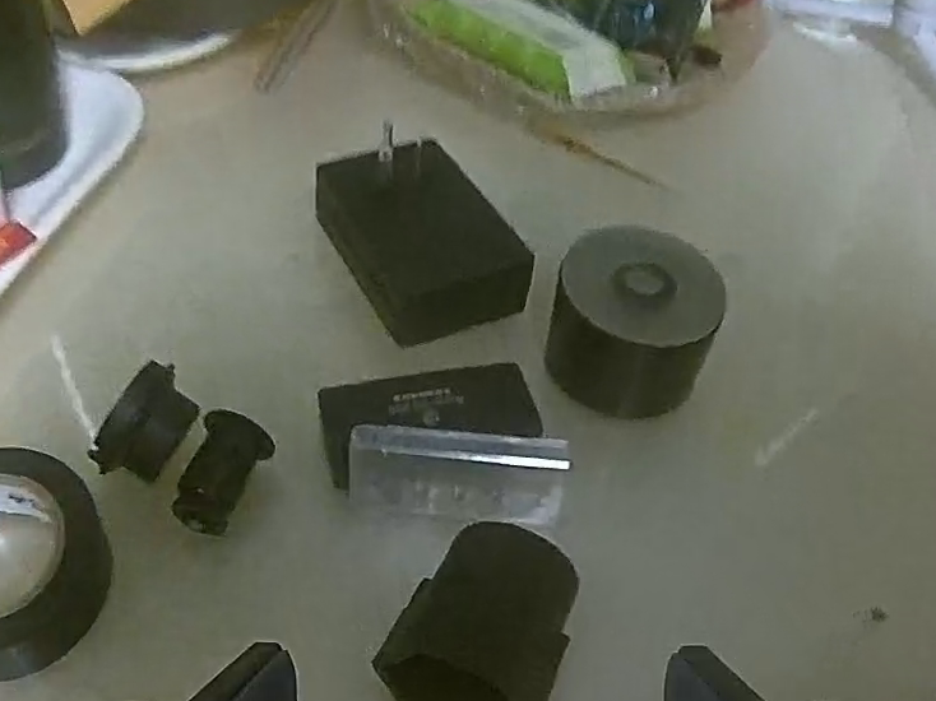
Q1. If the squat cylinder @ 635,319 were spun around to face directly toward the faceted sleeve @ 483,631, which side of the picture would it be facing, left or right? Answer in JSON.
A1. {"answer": "left"}

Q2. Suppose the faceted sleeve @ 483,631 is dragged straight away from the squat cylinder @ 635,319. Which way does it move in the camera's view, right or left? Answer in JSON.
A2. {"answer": "left"}

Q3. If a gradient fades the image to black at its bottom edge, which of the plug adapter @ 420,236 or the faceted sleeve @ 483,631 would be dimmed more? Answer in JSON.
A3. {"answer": "the faceted sleeve"}

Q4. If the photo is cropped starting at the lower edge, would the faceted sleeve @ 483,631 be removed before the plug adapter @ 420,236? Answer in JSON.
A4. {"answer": "yes"}

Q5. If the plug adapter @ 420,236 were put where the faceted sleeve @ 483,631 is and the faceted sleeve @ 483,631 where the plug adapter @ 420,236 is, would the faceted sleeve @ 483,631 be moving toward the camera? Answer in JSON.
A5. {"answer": "no"}

